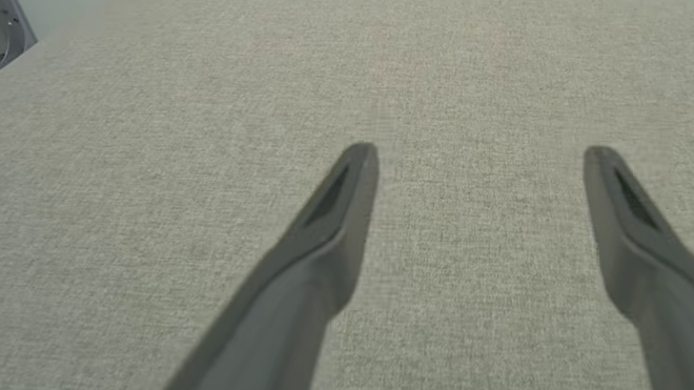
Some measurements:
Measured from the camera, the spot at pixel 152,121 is 30 cm away.
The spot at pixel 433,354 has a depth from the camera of 19 cm.
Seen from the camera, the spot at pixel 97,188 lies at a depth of 26 cm.
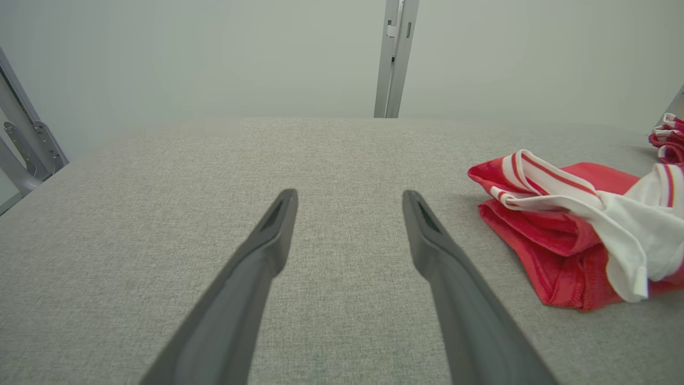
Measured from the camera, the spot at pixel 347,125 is 43 cm away.
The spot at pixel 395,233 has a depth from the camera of 24 cm.
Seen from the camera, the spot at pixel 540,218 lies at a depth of 21 cm.
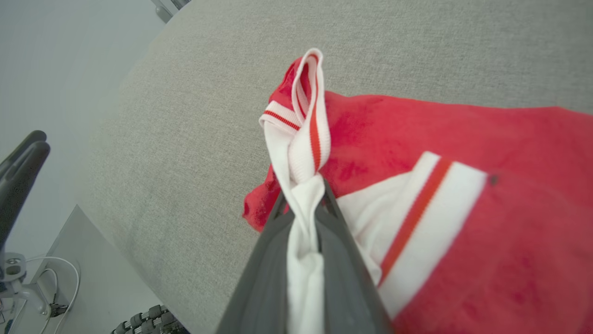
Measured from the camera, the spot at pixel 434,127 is 15 cm away.
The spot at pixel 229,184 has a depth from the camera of 22 cm.
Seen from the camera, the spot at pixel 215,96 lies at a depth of 28 cm.
